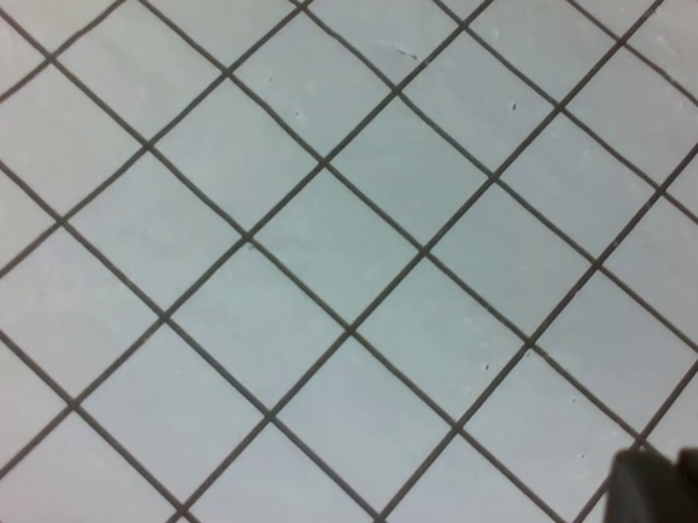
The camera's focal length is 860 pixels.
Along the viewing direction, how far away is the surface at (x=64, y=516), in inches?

10.4

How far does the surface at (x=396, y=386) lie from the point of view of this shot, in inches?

11.4

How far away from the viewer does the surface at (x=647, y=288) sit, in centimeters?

31.3

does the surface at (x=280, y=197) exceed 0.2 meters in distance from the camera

yes

